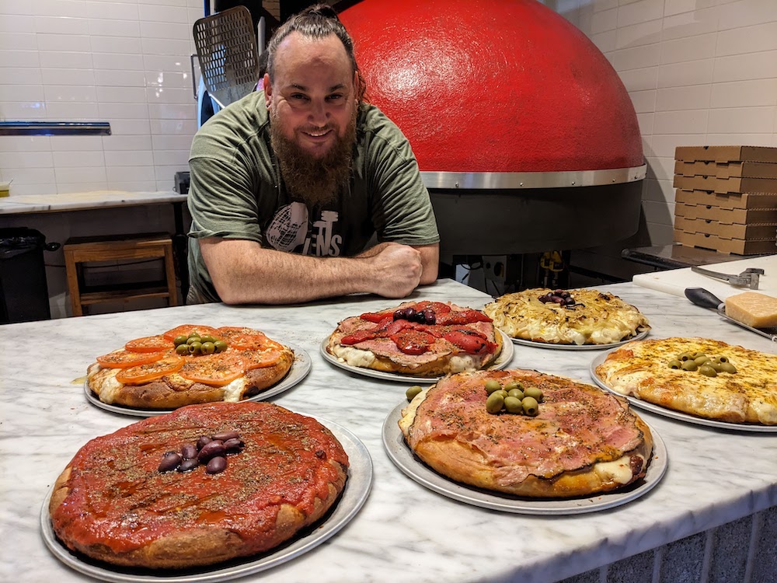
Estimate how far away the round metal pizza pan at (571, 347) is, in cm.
147.1
